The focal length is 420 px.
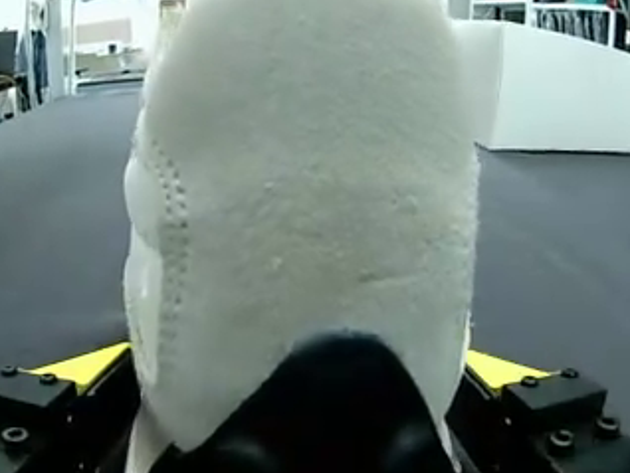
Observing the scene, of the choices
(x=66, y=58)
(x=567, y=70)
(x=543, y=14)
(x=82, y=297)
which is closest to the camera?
(x=82, y=297)

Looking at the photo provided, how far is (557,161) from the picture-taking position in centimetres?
40.5

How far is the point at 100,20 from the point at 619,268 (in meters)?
4.833

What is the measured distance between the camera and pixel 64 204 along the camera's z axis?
256mm

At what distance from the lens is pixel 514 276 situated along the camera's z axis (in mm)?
199

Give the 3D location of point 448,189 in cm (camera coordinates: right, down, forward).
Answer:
(2.0, -0.7, 6.0)

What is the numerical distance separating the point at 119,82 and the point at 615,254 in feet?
4.033

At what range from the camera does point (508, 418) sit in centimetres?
7.3

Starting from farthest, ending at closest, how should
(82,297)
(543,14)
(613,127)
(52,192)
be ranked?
(543,14), (613,127), (52,192), (82,297)

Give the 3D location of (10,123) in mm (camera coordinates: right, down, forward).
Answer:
(-490, -173, 522)

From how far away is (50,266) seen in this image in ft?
0.610

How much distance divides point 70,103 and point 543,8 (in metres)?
3.957

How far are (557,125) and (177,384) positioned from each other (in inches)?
19.61

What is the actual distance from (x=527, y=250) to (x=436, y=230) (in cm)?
19.9

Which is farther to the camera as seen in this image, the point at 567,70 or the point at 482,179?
the point at 567,70

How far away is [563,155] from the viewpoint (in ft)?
1.407

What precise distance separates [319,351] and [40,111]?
2.544 ft

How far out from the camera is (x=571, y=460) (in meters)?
0.055

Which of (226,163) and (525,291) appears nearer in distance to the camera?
(226,163)

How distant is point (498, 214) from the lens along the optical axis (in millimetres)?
270

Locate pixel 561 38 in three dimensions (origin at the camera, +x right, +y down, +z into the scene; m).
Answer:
(0.280, -0.213, 0.366)

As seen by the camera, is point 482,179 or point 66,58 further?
point 66,58

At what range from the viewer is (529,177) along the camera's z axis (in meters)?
0.349
